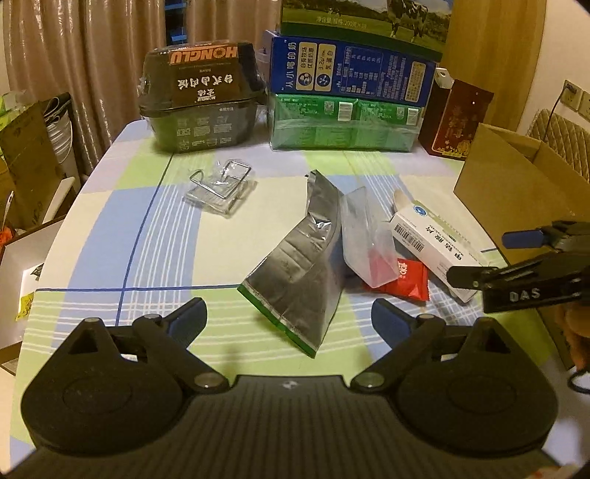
Operator: How far is the silver foil pouch at (299, 272) from where the picture was taken?
Robot: about 20.4 cm
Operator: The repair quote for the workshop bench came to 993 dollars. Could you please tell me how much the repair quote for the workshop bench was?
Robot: The repair quote was 993 dollars.
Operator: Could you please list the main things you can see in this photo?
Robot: I can see a silver pouch, a red packet, a white box, a clear plastic item, a dark tub, a stack of boxes, a cardboard box, a checked tablecloth, curtains and black gripper jaws.
Operator: Please compute the straight-line distance between the dark food tub at (200, 95) and the white medicine box at (431, 245).
Robot: about 34.5 cm
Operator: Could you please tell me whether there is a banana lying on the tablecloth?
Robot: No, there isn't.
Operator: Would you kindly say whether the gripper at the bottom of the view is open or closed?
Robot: The gripper is open, with its two dark jaws apart.
